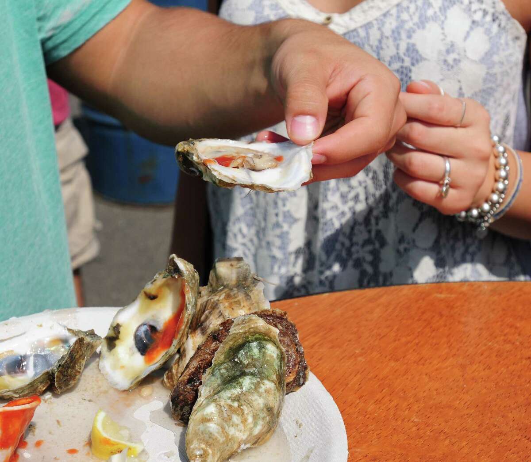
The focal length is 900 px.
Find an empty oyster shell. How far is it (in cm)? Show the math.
Location: (150, 326)
Edge pixels: (111, 384), (191, 266)
Size in pixels = √((191 - 111)² + (384 - 266)²) = 143 px
Real size ≈ 7.6 cm
Distance from the camera = focal length · real size / size in pixels = 900 · 7.6 / 143 = 47.8 cm
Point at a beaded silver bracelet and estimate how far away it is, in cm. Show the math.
Location: (494, 196)
Edge pixels: (475, 234), (504, 147)
Size in pixels = √((504 - 475)² + (234 - 147)²) = 92 px
Real size ≈ 6.5 cm
Distance from the camera = focal length · real size / size in pixels = 900 · 6.5 / 92 = 63.6 cm
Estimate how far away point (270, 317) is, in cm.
46.0
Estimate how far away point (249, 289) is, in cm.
48.0
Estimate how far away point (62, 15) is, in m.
0.605
